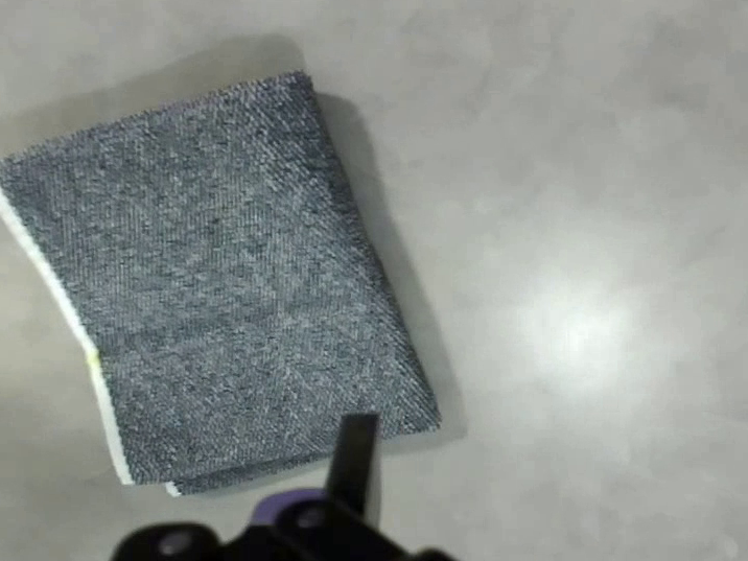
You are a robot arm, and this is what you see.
the towel seen at (210, 289) span across:
20.3cm
depth at the towel seen at (210, 289):
47.9cm
